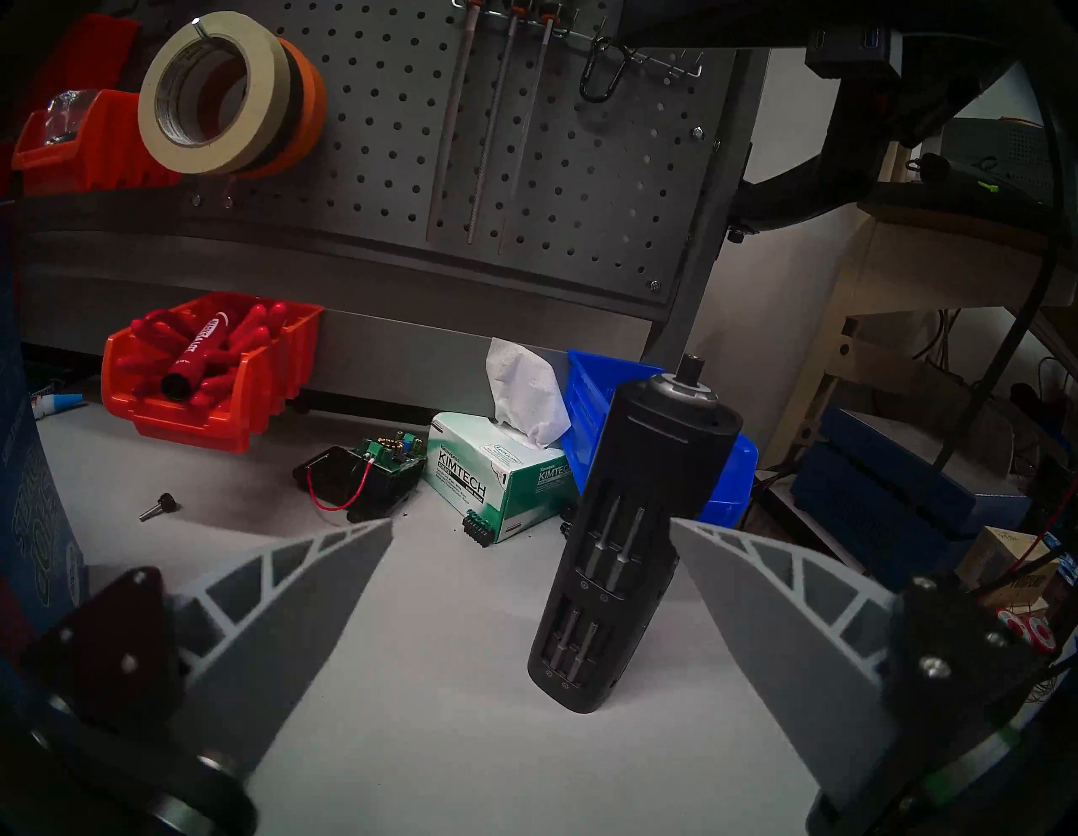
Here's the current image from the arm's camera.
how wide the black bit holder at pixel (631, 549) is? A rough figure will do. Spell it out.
five centimetres
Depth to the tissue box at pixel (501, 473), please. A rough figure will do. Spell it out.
thirty-four centimetres
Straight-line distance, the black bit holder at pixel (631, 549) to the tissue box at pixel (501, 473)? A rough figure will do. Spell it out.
seventeen centimetres
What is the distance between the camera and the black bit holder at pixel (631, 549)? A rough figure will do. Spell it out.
nineteen centimetres
